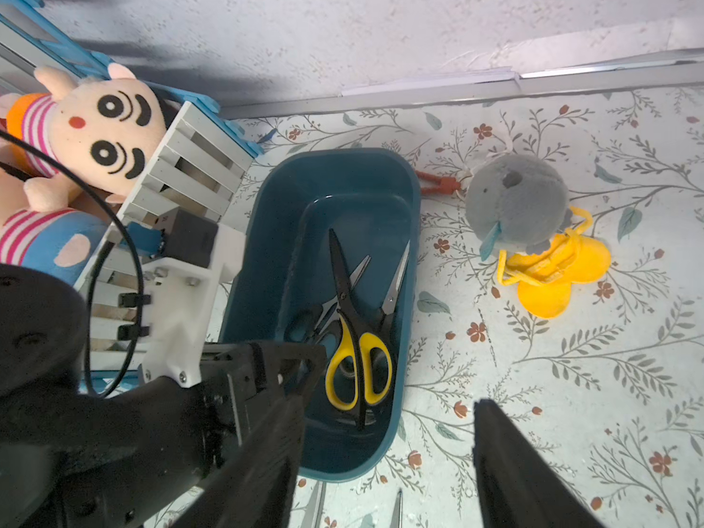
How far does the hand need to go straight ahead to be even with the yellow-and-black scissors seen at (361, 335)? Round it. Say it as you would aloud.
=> six inches
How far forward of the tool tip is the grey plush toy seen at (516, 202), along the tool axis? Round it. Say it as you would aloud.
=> six inches
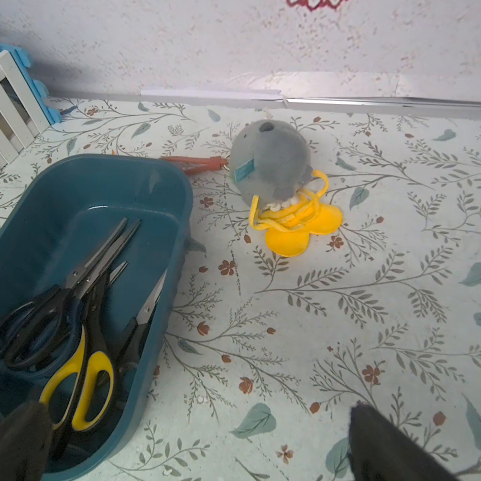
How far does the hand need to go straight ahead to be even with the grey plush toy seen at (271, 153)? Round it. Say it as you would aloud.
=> nine inches
